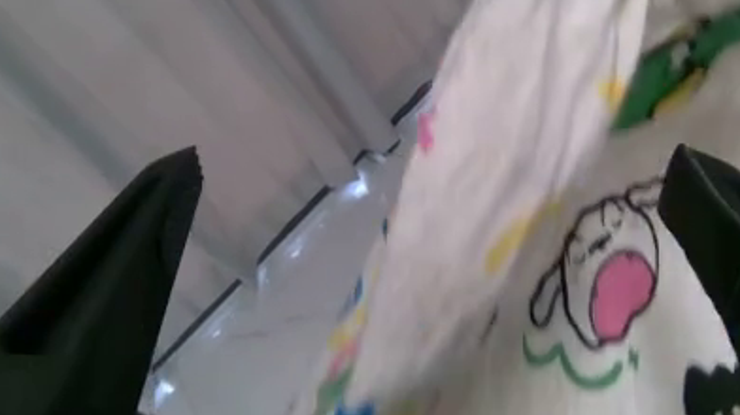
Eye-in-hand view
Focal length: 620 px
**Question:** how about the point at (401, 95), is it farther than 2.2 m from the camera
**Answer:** Nope.

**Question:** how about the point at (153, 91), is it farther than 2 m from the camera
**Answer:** Nope.

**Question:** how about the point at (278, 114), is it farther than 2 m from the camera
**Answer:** Nope.

